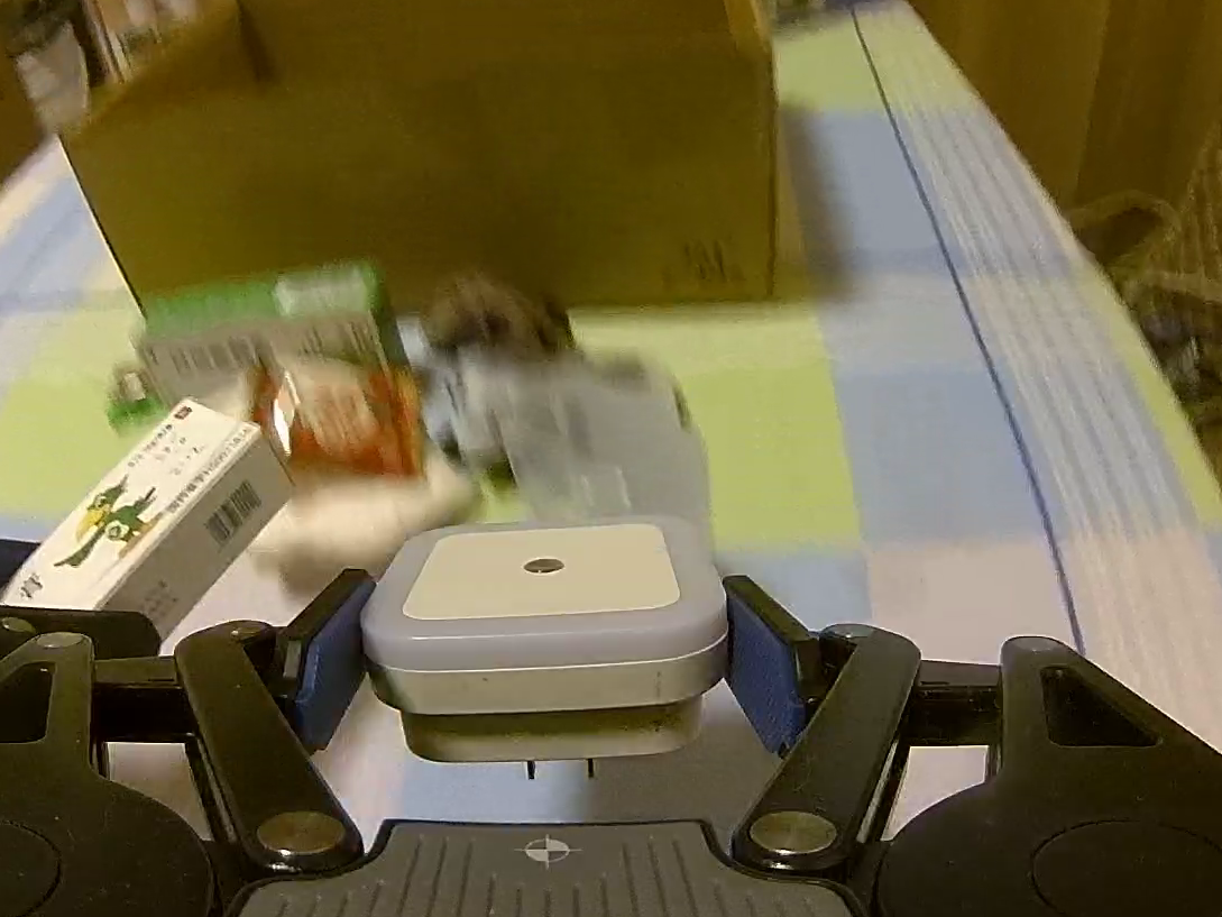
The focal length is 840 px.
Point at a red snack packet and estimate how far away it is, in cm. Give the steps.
Pixel: (332, 415)
Endpoints: (252, 411), (419, 420)
Size in pixels = √((419 − 252)² + (420 − 411)²) = 167 px
True size ≈ 6.2 cm
Distance from the camera = focal length × true size / size in pixels = 840 × 6.2 / 167 = 31.2 cm
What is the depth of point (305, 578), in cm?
28.7
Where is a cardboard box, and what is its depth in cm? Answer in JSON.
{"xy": [550, 117], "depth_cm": 32.5}
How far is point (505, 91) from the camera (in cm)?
31.8
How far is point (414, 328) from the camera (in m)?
0.407
